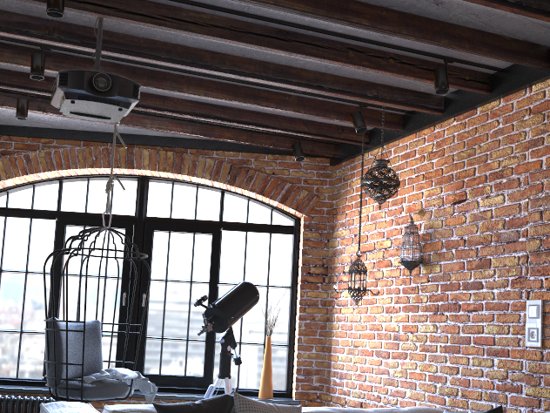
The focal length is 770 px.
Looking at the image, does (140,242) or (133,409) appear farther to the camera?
(140,242)

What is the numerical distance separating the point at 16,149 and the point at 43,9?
274 centimetres

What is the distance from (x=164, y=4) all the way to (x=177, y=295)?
134ft

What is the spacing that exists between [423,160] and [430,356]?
138 centimetres

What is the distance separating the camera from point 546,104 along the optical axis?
4374 millimetres

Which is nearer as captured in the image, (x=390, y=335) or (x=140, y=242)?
(x=390, y=335)

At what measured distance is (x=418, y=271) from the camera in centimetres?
539

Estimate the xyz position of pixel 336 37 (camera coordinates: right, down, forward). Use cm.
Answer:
(34, -94, 437)

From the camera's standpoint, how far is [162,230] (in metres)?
6.93

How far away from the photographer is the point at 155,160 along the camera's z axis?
265 inches

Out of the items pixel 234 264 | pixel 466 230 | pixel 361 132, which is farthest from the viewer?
pixel 234 264

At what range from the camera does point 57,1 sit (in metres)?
3.72

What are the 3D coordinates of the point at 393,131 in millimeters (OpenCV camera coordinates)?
(896, -565, 5846)

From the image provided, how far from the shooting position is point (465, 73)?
4714 mm

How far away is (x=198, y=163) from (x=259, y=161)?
0.53 m

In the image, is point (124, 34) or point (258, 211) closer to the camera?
point (124, 34)

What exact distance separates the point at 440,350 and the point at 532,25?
2.13 m

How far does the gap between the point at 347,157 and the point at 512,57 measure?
2.44m

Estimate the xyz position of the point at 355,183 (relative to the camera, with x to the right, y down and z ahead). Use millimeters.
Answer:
(670, -190, 6435)

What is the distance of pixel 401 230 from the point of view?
223 inches

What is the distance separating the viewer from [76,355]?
5.13 m

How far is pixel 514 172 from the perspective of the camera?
14.9ft

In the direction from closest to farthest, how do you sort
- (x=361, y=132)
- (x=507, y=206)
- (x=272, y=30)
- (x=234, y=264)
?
(x=272, y=30) → (x=507, y=206) → (x=361, y=132) → (x=234, y=264)
